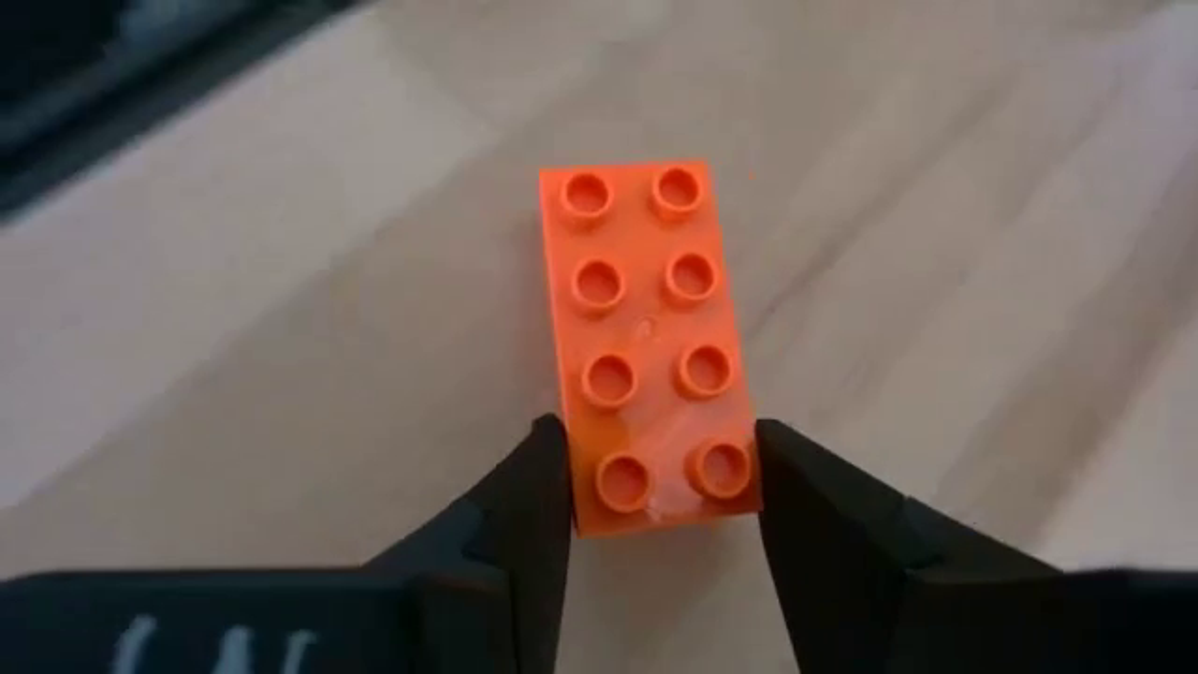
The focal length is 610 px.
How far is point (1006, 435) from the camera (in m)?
0.127
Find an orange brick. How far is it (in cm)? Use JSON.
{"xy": [648, 337], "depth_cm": 9.7}
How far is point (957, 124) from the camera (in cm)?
14.5
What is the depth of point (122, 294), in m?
0.109
